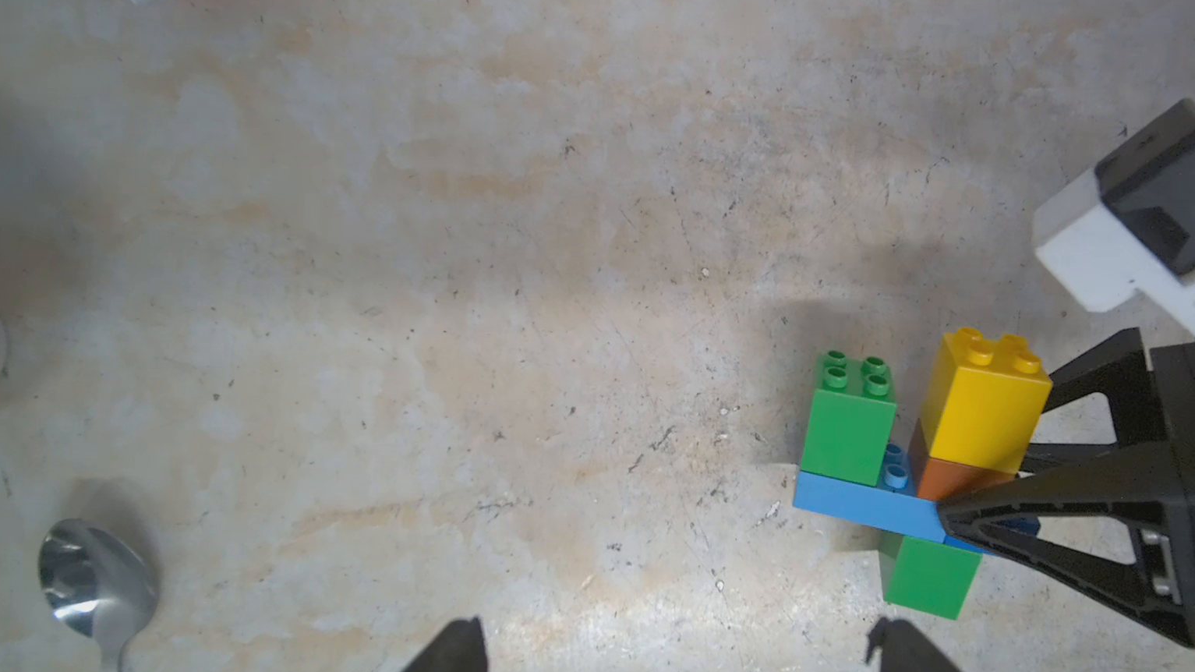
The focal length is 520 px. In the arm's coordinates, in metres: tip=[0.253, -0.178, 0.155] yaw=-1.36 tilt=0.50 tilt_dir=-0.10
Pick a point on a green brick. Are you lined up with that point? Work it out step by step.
Green brick: at (851, 417)
Spot straight below the gripper: (613, 459)
Offset right in the picture: about 0.084 m
Offset up in the picture: about 0.023 m
Picture right, in the arm's axes = (cos(yaw), sin(yaw)) = (cos(-1.36), sin(-1.36)) = (0.209, -0.978)
Picture up, in the arm's axes = (-sin(yaw), cos(yaw)) = (0.978, 0.209)
Move = offset right * picture right + offset up * picture up = 0.084 * (0.209, -0.978) + 0.023 * (0.978, 0.209) = (0.040, -0.077) m
New position = tip + move = (0.253, -0.178) + (0.040, -0.077) = (0.293, -0.255) m
Length of the move = sqrt(0.040^2 + (-0.077)^2) = 0.087 m
Lined up (within 0.02 m)? 0.087 >= 0.02, so no
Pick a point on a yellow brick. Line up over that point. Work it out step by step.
Yellow brick: at (991, 384)
Spot straight below the gripper: (613, 459)
Offset right in the picture: about 0.120 m
Offset up in the picture: about 0.036 m
Picture right, in the arm's axes = (cos(yaw), sin(yaw)) = (cos(-1.36), sin(-1.36)) = (0.209, -0.978)
Picture up, in the arm's axes = (-sin(yaw), cos(yaw)) = (0.978, 0.209)
Move = offset right * picture right + offset up * picture up = 0.120 * (0.209, -0.978) + 0.036 * (0.978, 0.209) = (0.060, -0.110) m
New position = tip + move = (0.253, -0.178) + (0.060, -0.110) = (0.313, -0.288) m
Length of the move = sqrt(0.060^2 + (-0.110)^2) = 0.125 m
Lined up to begin with (within 0.02 m)? 0.125 >= 0.02, so no
